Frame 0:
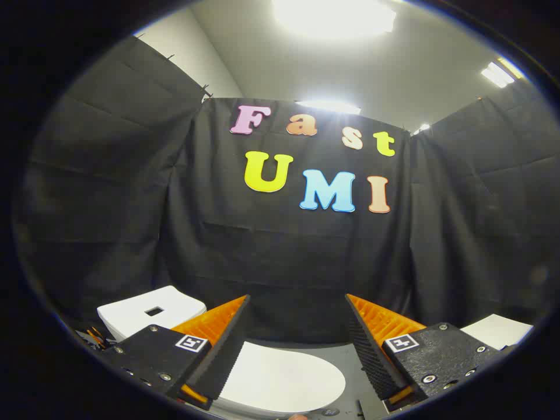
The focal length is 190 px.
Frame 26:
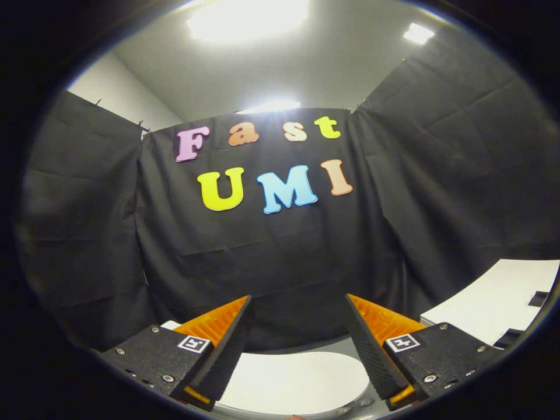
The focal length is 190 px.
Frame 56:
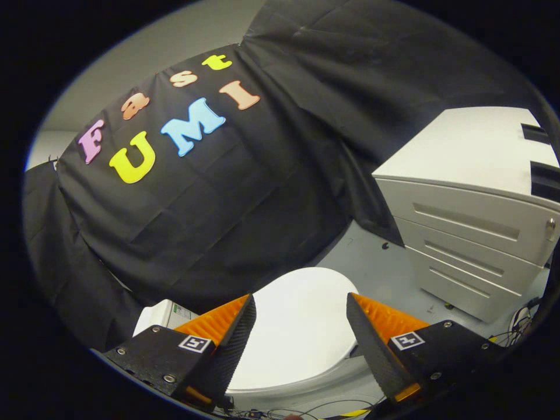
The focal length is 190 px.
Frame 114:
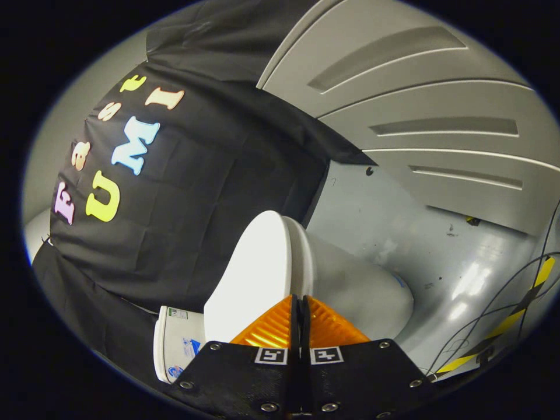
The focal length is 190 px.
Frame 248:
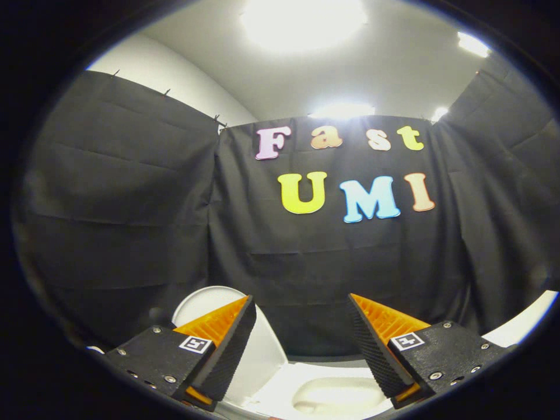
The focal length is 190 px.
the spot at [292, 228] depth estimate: 113.8 centimeters.
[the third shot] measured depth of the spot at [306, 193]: 119.3 centimeters.
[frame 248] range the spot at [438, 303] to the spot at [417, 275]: 32.7 centimeters.
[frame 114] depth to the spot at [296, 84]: 20.3 centimeters.
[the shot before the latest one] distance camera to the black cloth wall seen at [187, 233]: 99.6 centimeters.
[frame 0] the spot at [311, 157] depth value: 122.6 centimeters.
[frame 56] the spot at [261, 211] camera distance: 111.3 centimeters.
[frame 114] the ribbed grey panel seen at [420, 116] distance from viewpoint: 13.6 centimeters.
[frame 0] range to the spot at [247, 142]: 124.1 centimeters.
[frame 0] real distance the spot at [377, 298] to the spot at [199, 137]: 177.9 centimeters.
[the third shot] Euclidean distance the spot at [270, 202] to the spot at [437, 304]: 102.8 centimeters.
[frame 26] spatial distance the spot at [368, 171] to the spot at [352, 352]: 140.2 centimeters.
